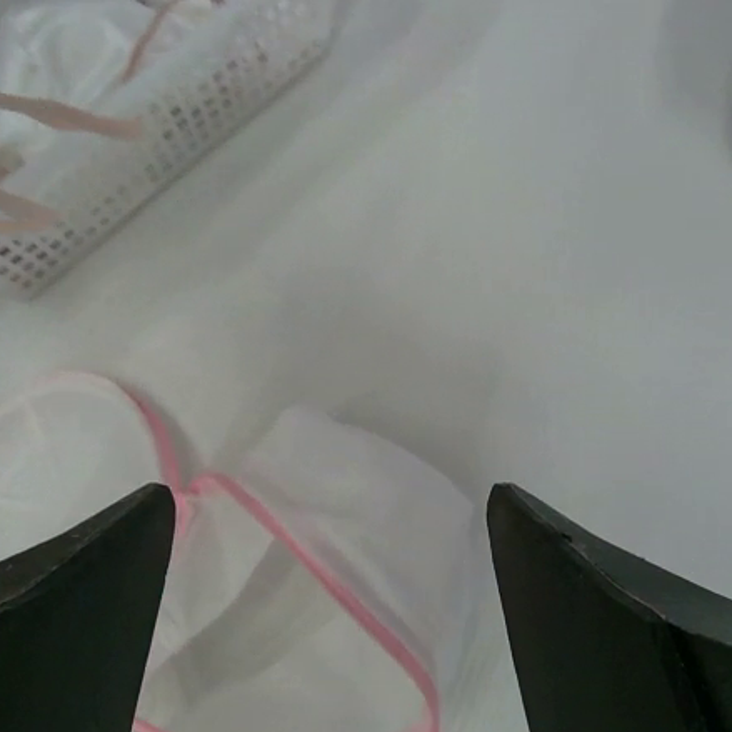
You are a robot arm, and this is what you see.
The horizontal offset in the image from the tool tip to the laundry bag at [309, 637] is 14 mm to the left.
For the fingertips to be even with the laundry bag at [309, 637], the arm must advance 41 mm.
Measured left/right from the fingertips, the white perforated basket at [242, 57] sits 55 mm to the left.
